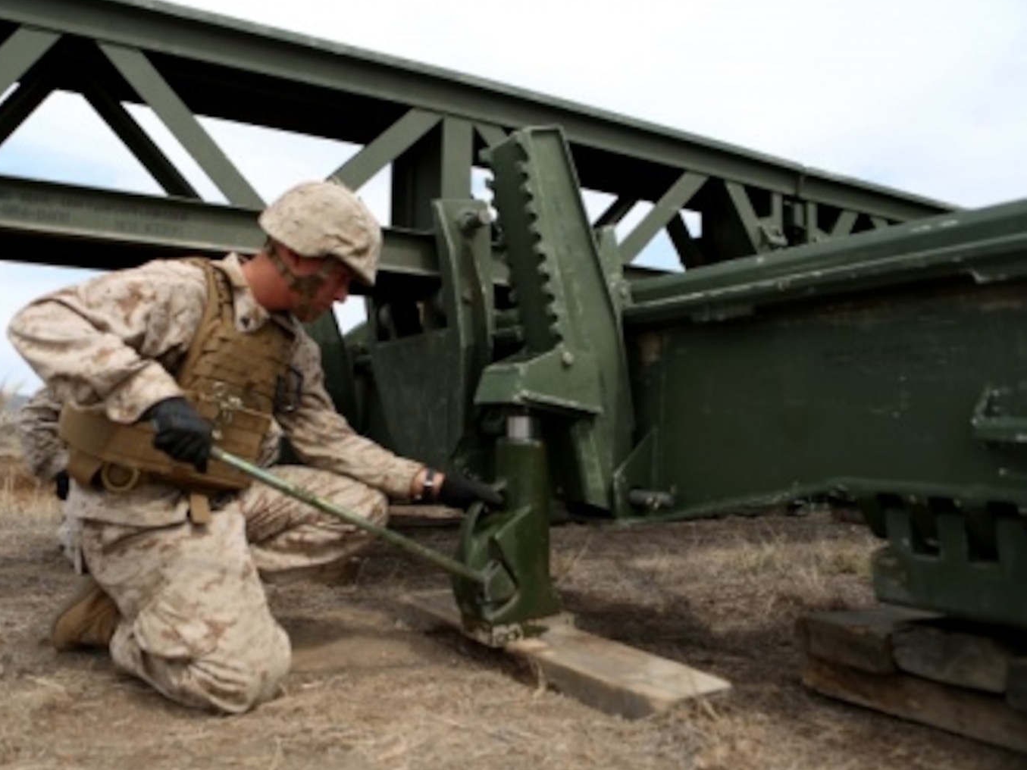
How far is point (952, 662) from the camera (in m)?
2.318
